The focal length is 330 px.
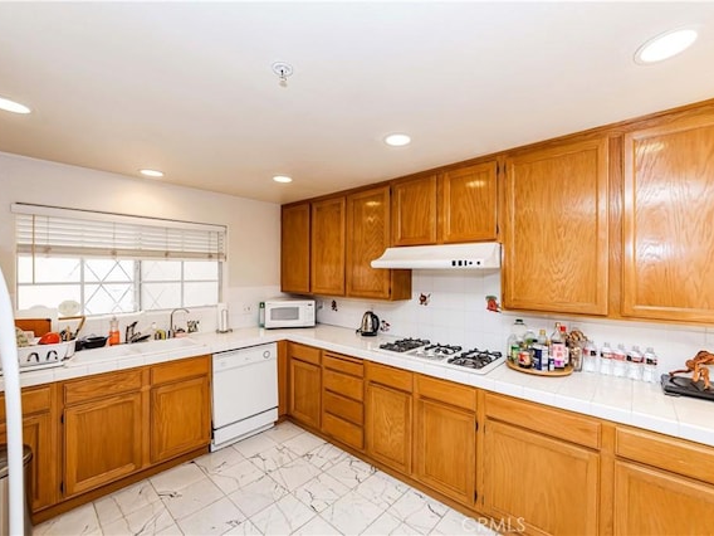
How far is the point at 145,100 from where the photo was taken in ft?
5.06

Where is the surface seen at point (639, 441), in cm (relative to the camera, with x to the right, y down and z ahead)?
(125, 77, 144)

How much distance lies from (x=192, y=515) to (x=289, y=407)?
4.12 ft

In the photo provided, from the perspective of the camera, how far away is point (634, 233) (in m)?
1.66

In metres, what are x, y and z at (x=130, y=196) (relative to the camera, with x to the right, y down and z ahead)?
(-1.89, -0.59, 2.81)

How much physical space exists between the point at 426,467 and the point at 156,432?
1959mm

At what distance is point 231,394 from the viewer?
2837 mm

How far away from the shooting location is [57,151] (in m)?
2.22

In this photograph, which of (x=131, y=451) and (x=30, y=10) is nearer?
(x=30, y=10)

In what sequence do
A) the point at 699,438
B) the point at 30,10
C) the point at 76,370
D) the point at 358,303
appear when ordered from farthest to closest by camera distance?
the point at 358,303, the point at 76,370, the point at 699,438, the point at 30,10

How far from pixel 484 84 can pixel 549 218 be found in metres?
0.95

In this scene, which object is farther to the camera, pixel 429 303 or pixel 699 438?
pixel 429 303

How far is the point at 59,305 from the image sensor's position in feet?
8.17

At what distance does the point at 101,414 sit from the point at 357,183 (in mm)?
2515

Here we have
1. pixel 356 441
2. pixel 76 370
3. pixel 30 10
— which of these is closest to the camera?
pixel 30 10

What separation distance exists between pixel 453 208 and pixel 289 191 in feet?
5.39

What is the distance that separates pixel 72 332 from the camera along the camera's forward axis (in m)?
2.50

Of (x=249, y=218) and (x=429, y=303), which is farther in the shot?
(x=249, y=218)

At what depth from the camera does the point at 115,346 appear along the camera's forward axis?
266 centimetres

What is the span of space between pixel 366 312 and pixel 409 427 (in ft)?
3.90

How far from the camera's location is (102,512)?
2.10 m

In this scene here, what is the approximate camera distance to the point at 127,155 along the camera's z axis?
2279 millimetres

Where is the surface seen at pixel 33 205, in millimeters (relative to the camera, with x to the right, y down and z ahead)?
(-2266, -437, 2371)
